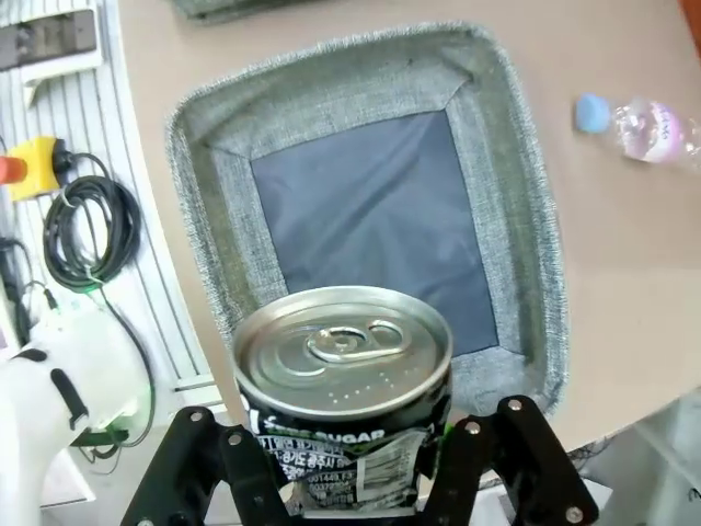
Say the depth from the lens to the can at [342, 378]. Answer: 9.7 centimetres or so.
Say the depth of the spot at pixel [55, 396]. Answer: 30.3 centimetres or so.
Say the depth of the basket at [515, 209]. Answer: 28.7 centimetres or so.
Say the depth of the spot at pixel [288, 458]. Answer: 9.2 centimetres or so.
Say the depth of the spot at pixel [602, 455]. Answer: 134.1 centimetres or so.
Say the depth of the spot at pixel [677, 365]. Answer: 33.4 centimetres or so.
